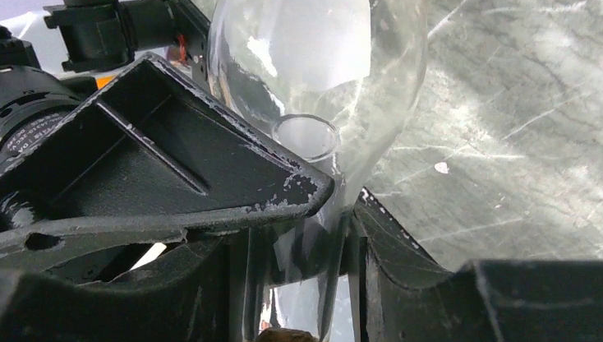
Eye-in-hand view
Prompt: Which object, point 518,144 or point 232,288, has more distance to the camera?
A) point 518,144
B) point 232,288
Response: A

Prompt: How far into the scene is point 139,213, counting from the camera?
A) 22.6 centimetres
B) 10.7 centimetres
Response: B

Prompt: Estimate the camera's range to point 203,288.
A) 7.5 centimetres
B) 4.1 centimetres
Response: A

Prompt: Range to point 560,11?
A) 34.8 centimetres
B) 15.9 centimetres
C) 166.6 centimetres
D) 76.1 centimetres
Response: B

Prompt: Tell me which of point 571,85 and point 502,151 sits nearer to the lens.
A) point 571,85
B) point 502,151
Response: A

Prompt: Measure how far point 203,288 and point 502,151 are from each other.
A) 6.3 centimetres
B) 34.3 centimetres
C) 19.5 centimetres
D) 11.0 centimetres
Response: C

Prompt: What's the straight distance from point 232,288 over to point 518,144?
A) 17.9 centimetres
B) 50.2 centimetres
C) 30.0 centimetres
Response: A

